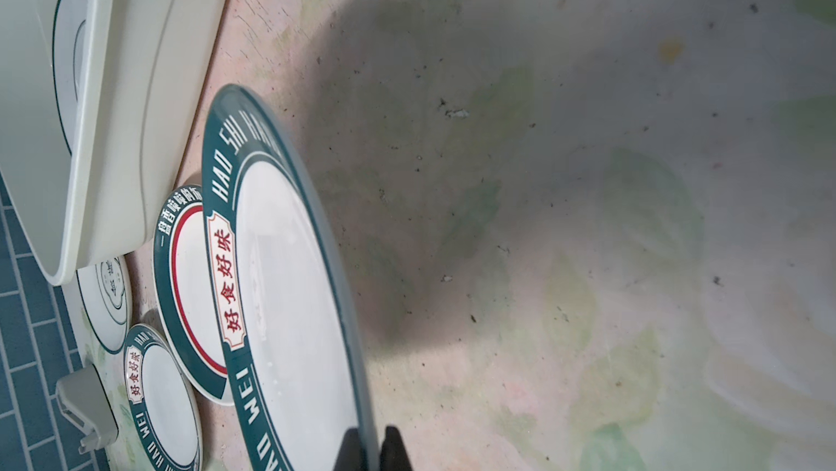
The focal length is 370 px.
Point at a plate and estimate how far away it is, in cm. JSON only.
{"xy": [181, 261], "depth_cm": 35.1}
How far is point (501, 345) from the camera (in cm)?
18.3
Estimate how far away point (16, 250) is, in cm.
69.4
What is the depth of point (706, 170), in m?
0.130
